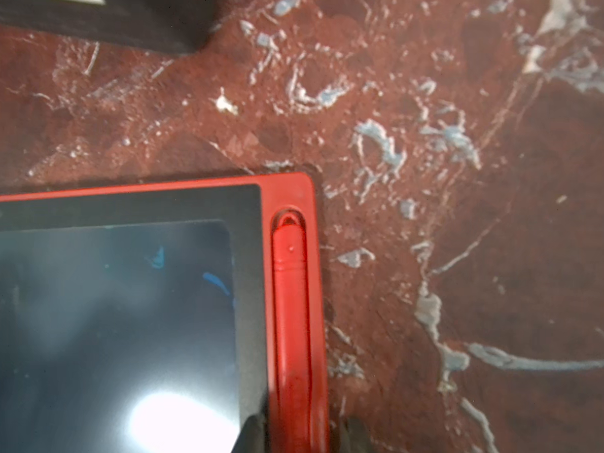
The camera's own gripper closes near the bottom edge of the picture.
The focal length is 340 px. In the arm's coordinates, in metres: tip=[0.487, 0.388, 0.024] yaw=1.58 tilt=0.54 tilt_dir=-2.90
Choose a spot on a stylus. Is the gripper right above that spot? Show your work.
Stylus: pixel (292, 307)
Spot straight below the gripper: (303, 432)
Gap right in the image ≈ -0.004 m
Gap up in the image ≈ 0.032 m
Image right, in the arm's axes = (cos(yaw), sin(yaw)) = (cos(1.58), sin(1.58)) = (-0.009, 1.000)
Image up, in the arm's axes = (-sin(yaw), cos(yaw)) = (-1.000, -0.009)
Move = gap right × image right + gap up × image up = -0.004 × (-0.009, 1.000) + 0.032 × (-1.000, -0.009) = (-0.032, -0.004) m
Target = tip + move = (0.487, 0.388) + (-0.032, -0.004) = (0.455, 0.384) m
Length of the move = √((-0.032)² + (-0.004)²) = 0.032 m
Lined up (within 0.02 m)? 0.032 ≥ 0.02, so no
